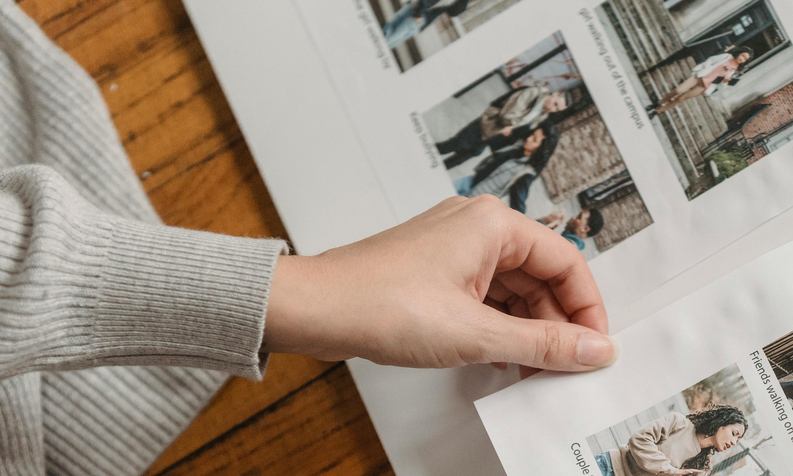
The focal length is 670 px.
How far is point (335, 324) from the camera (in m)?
0.272
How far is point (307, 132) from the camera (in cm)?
34.0
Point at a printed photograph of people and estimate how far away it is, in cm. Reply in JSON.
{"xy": [540, 148], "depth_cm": 32.6}
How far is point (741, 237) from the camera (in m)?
0.310
